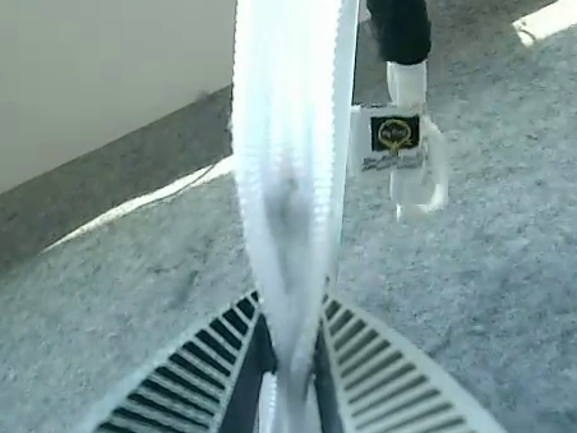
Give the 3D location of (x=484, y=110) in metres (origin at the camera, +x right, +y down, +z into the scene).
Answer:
(0.131, -0.071, 0.381)

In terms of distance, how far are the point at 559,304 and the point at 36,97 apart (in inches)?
17.14

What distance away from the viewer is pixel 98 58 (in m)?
0.486

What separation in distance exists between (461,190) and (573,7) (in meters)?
0.197

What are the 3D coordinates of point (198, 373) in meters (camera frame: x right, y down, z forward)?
(-0.016, 0.027, 0.101)

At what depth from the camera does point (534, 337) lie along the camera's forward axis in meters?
0.264

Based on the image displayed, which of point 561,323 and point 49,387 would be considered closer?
point 561,323

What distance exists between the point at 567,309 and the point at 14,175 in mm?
480

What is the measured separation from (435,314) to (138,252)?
0.226 meters

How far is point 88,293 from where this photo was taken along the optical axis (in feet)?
1.352

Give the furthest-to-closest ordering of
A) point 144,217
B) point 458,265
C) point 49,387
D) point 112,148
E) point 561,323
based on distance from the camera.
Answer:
point 112,148 > point 144,217 > point 49,387 > point 458,265 > point 561,323

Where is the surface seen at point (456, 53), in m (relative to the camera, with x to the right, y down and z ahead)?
(0.129, -0.126, 0.438)

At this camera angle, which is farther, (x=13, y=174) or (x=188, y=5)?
(x=13, y=174)

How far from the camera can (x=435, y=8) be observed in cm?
49.2

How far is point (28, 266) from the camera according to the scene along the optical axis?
0.461m

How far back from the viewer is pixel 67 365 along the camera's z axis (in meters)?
0.374

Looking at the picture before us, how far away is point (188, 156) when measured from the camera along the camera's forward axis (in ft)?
1.575

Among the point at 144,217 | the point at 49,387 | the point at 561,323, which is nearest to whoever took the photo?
the point at 561,323

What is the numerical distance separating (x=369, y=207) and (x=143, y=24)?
25.5 cm

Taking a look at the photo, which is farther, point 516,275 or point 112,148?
point 112,148

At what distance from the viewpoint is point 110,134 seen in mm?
537

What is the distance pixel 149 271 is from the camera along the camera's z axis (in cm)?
40.3

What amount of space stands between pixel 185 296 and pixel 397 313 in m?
0.143
